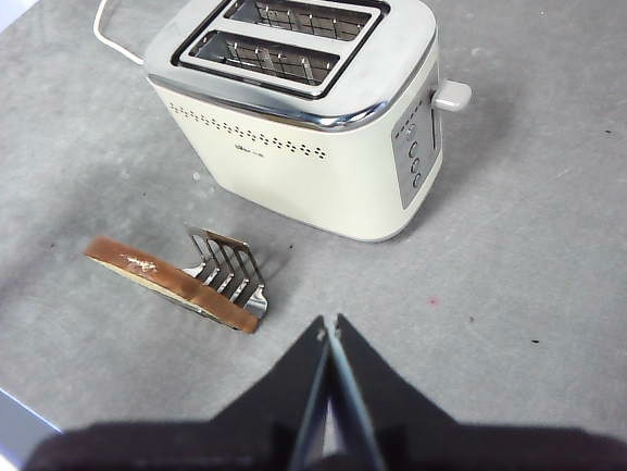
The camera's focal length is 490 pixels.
Could you estimate how far the surface at [336, 461] is from the camera? Tell me briefly. Looks like 8.5 centimeters.
Would you say the bread at [171, 280] sits under 70 centimeters away from the camera? yes
what is distance of the surface at [605, 268] to the camera
Tell me briefly. 42.1 centimeters, roughly.
What's the distance from my viewpoint to the lever at [452, 96]? Tell me briefly. It's 39.0 centimeters away.
camera to the surface at [391, 265] distance pls
Tell me briefly. I'd estimate 47.4 centimeters.
Depth reading at the surface at [41, 351]? Tell me briefly. Depth: 52.1 centimeters.
Pick the farther one: the surface at [337, 286] or the surface at [166, 165]. Tell me briefly. It would be the surface at [166, 165].
